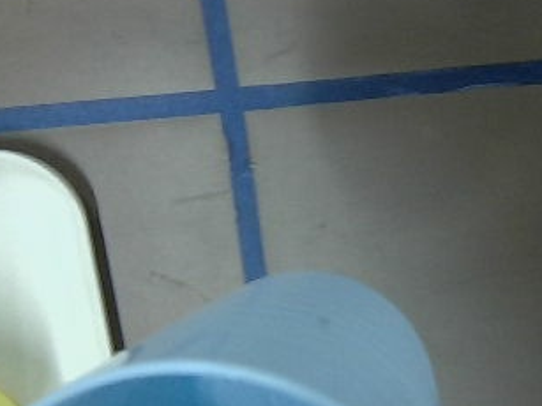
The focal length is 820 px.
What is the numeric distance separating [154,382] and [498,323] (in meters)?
0.212

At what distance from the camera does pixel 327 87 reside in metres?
0.336

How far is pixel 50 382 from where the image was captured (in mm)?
379

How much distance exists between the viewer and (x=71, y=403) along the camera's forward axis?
16.2 centimetres

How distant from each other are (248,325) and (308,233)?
206 millimetres

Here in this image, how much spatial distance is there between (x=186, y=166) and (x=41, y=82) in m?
0.067

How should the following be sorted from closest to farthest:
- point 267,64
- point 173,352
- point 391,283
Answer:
point 173,352
point 267,64
point 391,283

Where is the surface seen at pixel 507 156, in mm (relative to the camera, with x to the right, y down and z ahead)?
(100, -20, 338)

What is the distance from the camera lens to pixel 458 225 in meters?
0.348

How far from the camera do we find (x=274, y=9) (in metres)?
0.329

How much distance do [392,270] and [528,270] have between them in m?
0.060

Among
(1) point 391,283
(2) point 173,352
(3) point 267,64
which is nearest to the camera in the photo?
(2) point 173,352

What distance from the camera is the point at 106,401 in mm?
174

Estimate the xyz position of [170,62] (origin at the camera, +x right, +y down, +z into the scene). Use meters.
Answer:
(-0.040, -0.057, 0.339)

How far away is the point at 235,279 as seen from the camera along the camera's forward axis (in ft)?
1.194

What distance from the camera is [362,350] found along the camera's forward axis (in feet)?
0.508

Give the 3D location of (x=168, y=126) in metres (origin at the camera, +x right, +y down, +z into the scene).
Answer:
(-0.042, -0.032, 0.347)

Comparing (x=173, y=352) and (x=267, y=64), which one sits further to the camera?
(x=267, y=64)

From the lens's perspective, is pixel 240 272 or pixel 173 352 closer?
pixel 173 352

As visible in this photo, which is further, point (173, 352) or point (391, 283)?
point (391, 283)

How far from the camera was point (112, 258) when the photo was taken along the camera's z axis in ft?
1.199

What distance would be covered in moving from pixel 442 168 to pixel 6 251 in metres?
0.187

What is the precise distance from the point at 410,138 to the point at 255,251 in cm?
8.3
